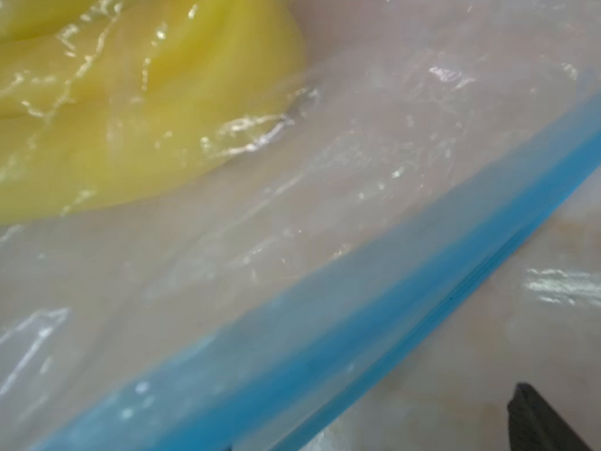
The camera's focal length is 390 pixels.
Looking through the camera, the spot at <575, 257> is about 10.7 cm away.
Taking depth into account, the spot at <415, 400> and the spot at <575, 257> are 6.5 cm apart.
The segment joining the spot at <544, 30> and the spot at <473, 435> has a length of 12.6 cm.
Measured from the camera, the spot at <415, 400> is 12.4 cm away.
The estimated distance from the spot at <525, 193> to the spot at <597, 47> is 5.2 cm.
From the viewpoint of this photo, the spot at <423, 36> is 13.1 cm away.
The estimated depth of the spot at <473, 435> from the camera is 11.6 cm.
